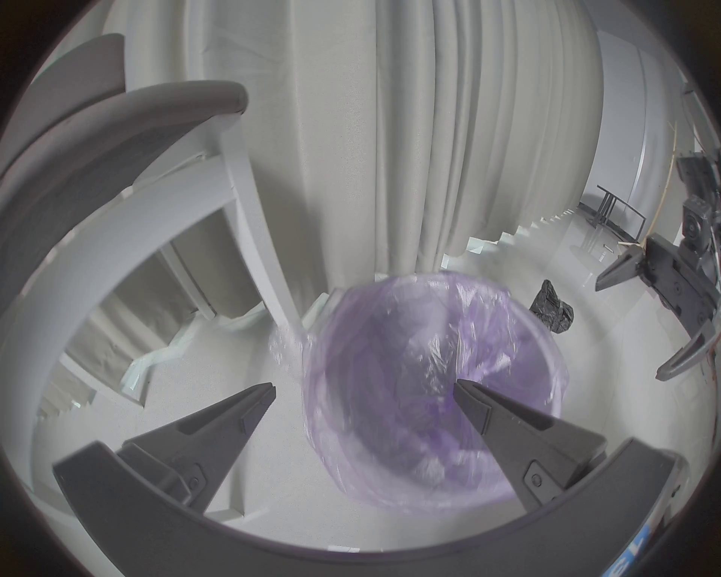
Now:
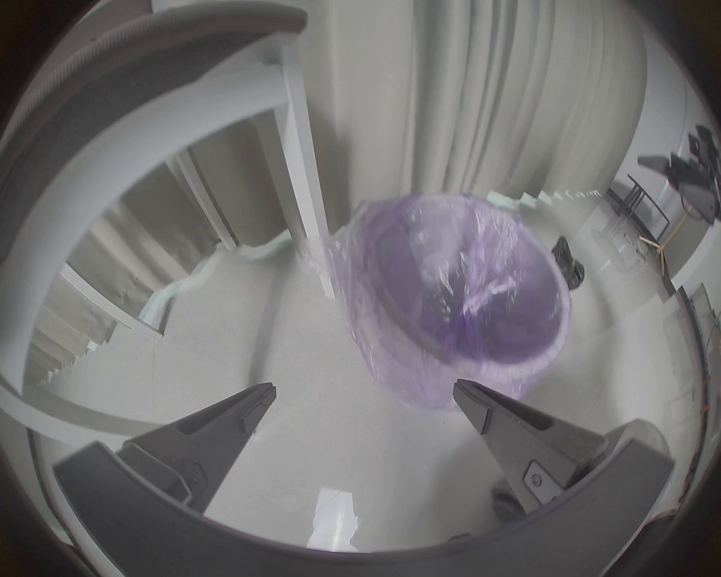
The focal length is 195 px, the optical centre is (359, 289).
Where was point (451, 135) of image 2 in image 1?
[424, 193]
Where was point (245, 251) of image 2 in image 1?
[223, 322]
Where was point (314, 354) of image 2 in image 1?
[298, 437]
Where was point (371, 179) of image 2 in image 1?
[346, 248]
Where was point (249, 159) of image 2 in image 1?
[220, 232]
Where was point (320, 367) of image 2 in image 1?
[306, 451]
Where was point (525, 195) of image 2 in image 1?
[503, 234]
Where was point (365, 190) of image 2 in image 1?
[341, 259]
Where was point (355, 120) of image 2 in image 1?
[324, 189]
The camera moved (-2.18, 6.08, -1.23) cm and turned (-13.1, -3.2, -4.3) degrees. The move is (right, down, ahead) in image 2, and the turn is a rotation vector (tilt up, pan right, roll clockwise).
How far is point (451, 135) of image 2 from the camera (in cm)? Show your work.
Same point in image 1: (424, 193)
Lens distortion: too large to triangulate
Depth by eye: about 32.8 cm
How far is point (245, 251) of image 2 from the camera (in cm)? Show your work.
Same point in image 1: (223, 322)
Lens distortion: too large to triangulate
Depth by eye: about 52.0 cm
